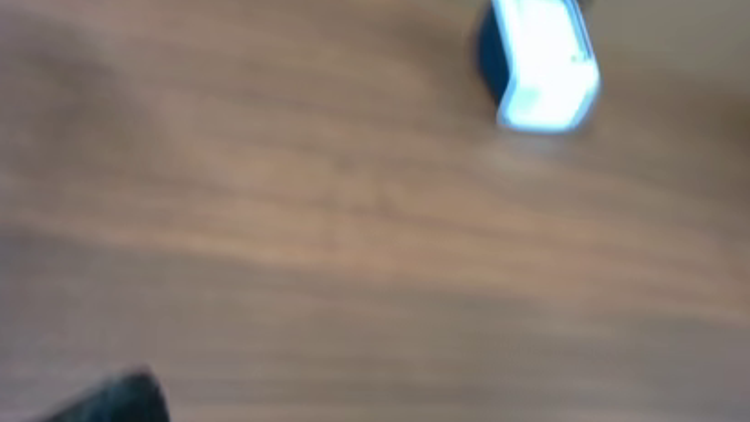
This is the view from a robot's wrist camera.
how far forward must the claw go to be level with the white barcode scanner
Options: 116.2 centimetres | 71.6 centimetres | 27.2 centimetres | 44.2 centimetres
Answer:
44.2 centimetres
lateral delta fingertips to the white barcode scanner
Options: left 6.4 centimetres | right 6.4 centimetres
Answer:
right 6.4 centimetres
